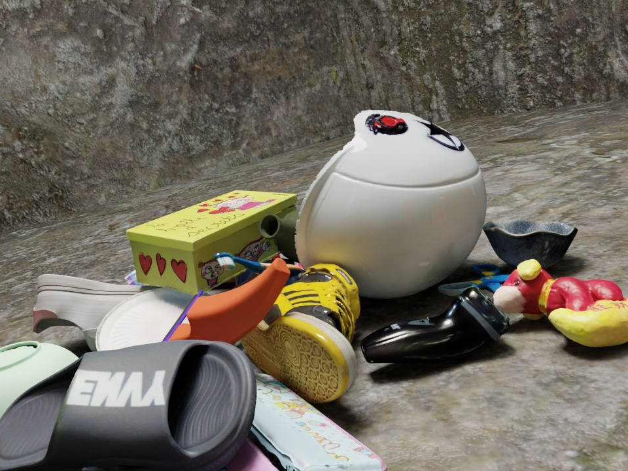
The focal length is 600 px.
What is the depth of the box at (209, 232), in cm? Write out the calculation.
Opposite edges: (135, 271), (296, 212)
True size across the view ≈ 23.4 cm
Size in pixels = √((296 − 135)² + (271 − 212)²) = 171 px
Depth = focal length × true size ÷ size in pixels = 600 × 23.4 ÷ 171 = 82.1 cm
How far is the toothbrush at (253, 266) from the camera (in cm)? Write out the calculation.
Opposite edges: (214, 257), (300, 273)
True size across the view ≈ 9.3 cm
Size in pixels = √((300 − 214)² + (273 − 257)²) = 87 px
Depth = focal length × true size ÷ size in pixels = 600 × 9.3 ÷ 87 = 64.1 cm
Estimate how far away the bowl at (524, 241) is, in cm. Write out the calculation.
Opposite edges: (483, 229), (576, 233)
True size across the view ≈ 11.7 cm
Size in pixels = √((576 − 483)² + (233 − 229)²) = 93 px
Depth = focal length × true size ÷ size in pixels = 600 × 11.7 ÷ 93 = 75.5 cm
